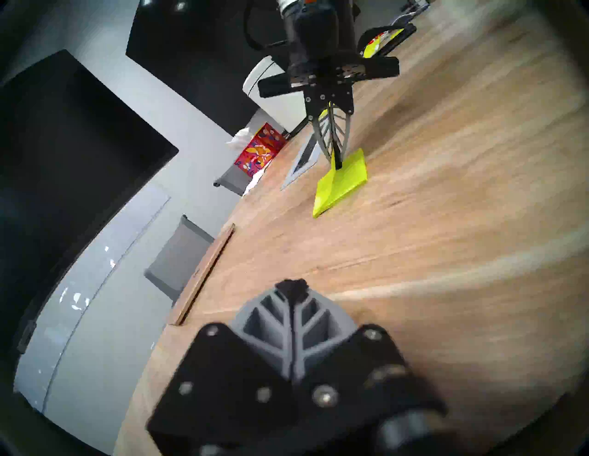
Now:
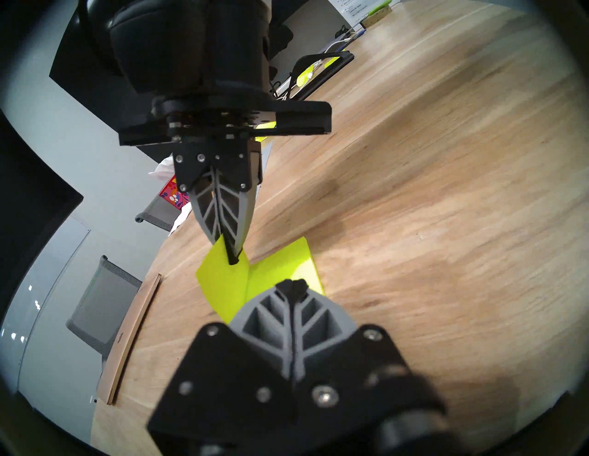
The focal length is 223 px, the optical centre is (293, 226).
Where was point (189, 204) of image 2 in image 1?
[261, 171]
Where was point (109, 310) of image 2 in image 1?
[185, 262]
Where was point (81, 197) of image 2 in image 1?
[176, 151]
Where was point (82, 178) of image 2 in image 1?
hidden
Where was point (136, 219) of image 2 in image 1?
[214, 184]
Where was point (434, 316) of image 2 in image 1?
[440, 201]
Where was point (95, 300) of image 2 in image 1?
[173, 252]
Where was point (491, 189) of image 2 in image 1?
[497, 117]
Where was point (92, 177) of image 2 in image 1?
hidden
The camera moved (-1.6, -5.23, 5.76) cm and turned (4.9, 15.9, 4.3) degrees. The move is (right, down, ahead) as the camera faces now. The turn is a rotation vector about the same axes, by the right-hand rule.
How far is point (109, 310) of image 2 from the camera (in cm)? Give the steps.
Match in image 1: (185, 262)
Lens distortion: too large to triangulate
Depth by eye ≈ 97.9 cm
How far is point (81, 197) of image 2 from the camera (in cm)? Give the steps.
Match in image 1: (176, 151)
Lens distortion: too large to triangulate
Depth by eye ≈ 30.2 cm
